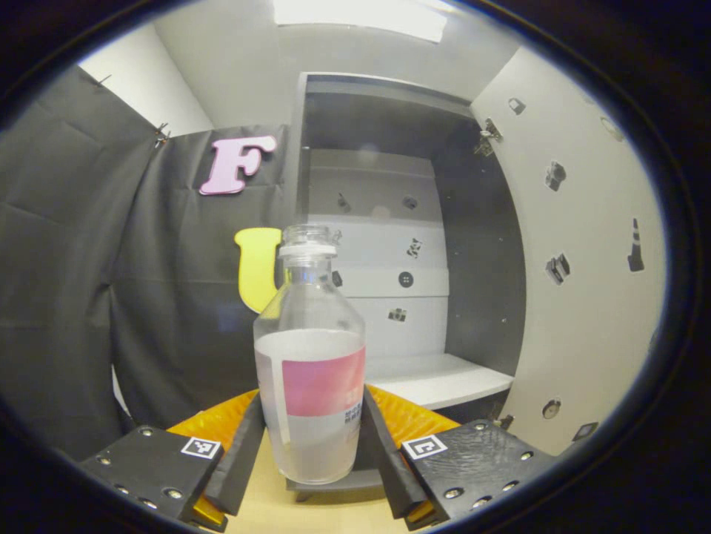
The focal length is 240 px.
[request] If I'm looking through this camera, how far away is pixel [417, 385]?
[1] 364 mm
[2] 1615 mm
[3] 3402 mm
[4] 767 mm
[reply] 1
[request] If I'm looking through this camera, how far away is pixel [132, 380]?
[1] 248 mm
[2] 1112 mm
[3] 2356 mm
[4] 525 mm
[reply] 4
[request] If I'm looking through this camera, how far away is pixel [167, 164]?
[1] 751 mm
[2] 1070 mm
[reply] 1
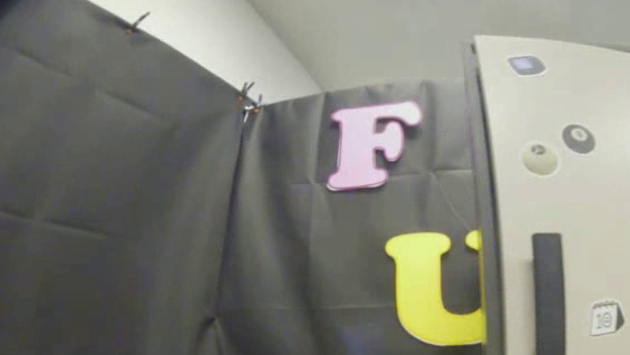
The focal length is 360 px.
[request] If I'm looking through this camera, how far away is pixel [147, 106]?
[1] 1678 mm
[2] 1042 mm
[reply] 2
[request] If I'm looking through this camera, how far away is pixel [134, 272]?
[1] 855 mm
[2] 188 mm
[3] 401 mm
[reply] 1
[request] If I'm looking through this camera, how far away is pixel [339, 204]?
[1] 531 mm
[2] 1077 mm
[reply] 2
